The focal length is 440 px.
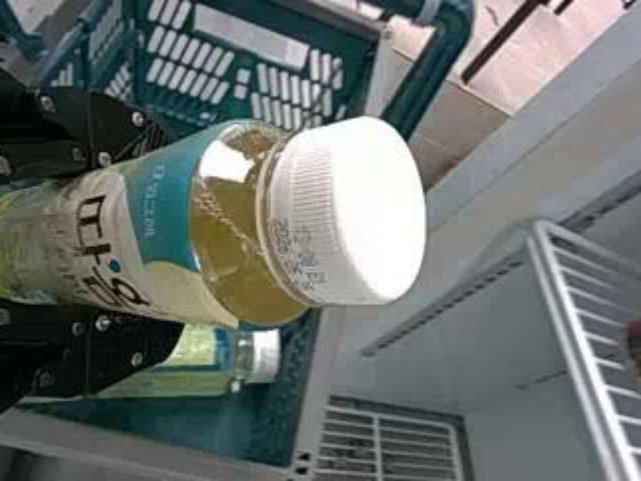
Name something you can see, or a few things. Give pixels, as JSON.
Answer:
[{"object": "blue-green basket", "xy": [229, 437]}]

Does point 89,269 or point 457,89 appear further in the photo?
point 457,89

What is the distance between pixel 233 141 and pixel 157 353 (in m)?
0.091

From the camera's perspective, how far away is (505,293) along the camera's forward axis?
1.384ft

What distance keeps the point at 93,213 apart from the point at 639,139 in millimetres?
308

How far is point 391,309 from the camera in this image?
0.456 meters

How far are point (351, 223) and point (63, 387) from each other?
3.68 inches

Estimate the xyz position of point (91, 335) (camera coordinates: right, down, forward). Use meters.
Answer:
(-0.067, 0.028, 0.128)

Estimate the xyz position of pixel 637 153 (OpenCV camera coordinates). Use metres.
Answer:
(0.207, -0.057, 0.277)

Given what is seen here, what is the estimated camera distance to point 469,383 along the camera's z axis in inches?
25.25

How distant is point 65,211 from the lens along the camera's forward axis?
12.7cm

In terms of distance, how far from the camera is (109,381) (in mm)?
134

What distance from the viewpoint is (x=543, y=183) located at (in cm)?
30.1

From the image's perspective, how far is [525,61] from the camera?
1465mm

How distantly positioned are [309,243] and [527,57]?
5.682 ft

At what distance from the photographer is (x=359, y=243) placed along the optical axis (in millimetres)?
86

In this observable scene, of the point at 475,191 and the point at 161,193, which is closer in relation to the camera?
the point at 161,193
